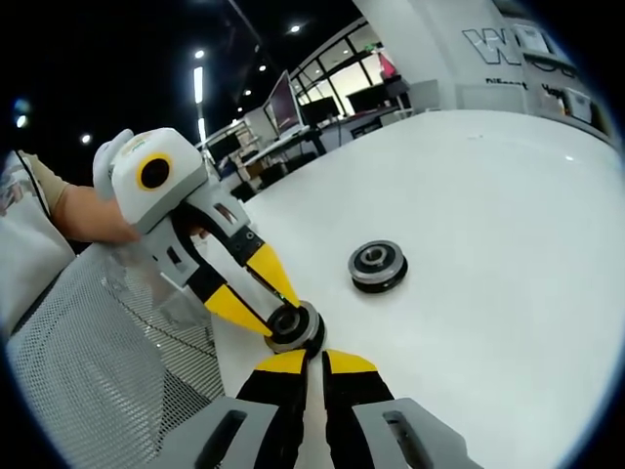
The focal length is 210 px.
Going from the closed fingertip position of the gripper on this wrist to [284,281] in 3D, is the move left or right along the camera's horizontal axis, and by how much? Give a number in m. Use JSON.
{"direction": "left", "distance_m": 0.025}

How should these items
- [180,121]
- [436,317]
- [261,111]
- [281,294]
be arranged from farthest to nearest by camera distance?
1. [261,111]
2. [180,121]
3. [281,294]
4. [436,317]

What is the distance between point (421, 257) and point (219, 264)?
0.29 m

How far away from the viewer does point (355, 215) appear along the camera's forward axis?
9.66 inches

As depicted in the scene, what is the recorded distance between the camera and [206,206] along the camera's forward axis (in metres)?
0.13

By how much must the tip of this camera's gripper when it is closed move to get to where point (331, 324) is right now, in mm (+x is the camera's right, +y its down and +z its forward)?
(8, -6, 15)

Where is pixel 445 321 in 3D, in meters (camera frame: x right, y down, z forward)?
(0.080, 0.046, 0.102)

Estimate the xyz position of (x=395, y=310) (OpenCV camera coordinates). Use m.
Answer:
(0.054, 0.043, 0.127)

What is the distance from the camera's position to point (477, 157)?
0.24m

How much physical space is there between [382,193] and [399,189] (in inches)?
1.01

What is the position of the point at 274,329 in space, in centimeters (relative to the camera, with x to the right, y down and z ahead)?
(-2.7, 5.6, 13.1)

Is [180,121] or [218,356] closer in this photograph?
[218,356]

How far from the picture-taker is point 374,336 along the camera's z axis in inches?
4.69

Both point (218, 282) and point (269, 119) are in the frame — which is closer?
point (218, 282)

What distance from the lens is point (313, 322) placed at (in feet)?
0.41

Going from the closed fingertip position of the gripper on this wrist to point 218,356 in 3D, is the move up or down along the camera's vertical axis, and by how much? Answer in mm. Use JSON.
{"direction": "down", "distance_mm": 39}

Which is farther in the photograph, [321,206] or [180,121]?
[180,121]

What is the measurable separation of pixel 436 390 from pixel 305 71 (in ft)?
16.20

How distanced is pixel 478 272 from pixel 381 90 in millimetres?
3153

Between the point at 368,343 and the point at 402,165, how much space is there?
302 mm

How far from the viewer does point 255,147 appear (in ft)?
12.54

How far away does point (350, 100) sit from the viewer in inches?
111.13

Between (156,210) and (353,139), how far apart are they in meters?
2.16

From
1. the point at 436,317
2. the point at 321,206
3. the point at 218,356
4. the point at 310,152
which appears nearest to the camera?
the point at 436,317

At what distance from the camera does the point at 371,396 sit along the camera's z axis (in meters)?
0.06

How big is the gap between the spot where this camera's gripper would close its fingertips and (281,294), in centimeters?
4.1

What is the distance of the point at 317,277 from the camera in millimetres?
188
